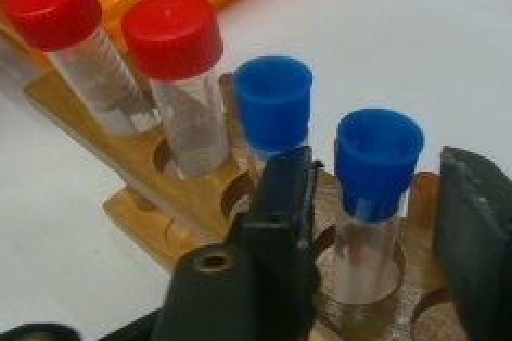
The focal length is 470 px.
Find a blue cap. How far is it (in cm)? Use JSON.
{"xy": [378, 135], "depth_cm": 8.0}
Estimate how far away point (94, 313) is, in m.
0.199
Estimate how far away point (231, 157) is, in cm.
13.7
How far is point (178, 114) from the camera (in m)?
0.116
